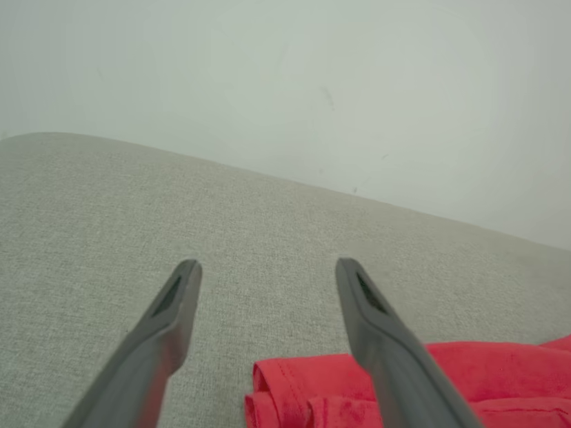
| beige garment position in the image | Not found |
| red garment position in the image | (543, 393) |
